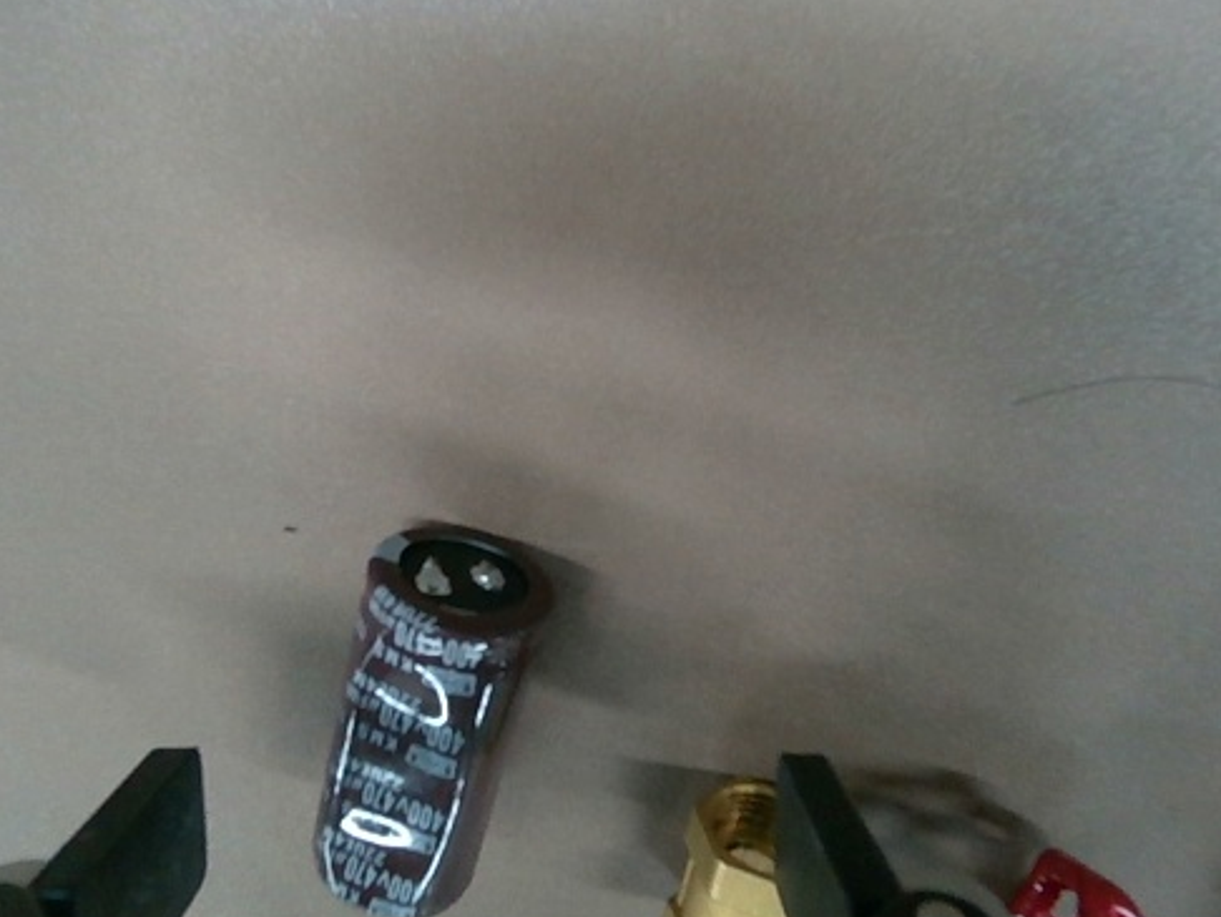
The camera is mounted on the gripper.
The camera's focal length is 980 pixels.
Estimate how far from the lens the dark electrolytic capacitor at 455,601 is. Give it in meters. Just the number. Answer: 0.147
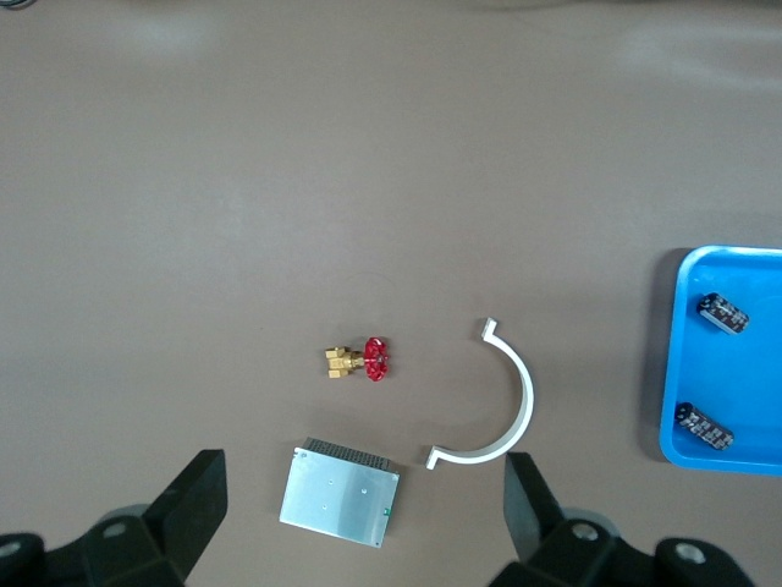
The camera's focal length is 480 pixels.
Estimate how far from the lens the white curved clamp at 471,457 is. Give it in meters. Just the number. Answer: 0.572
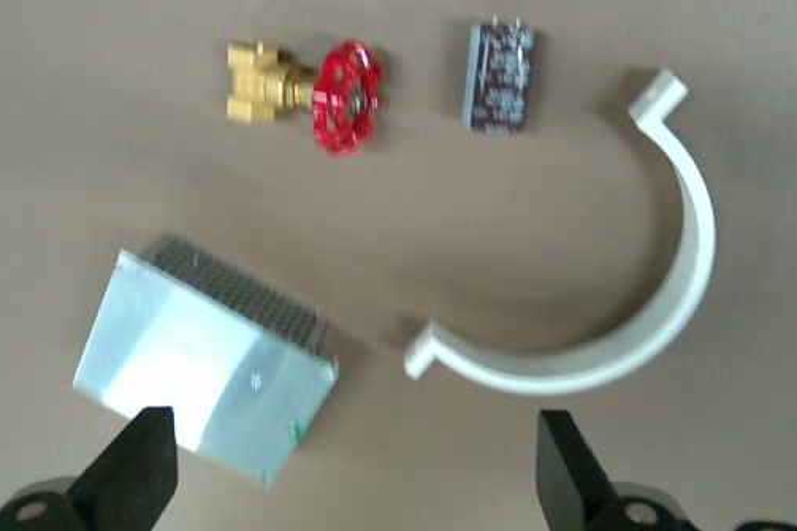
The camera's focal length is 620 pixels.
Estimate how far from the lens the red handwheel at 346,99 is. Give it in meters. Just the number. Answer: 0.267
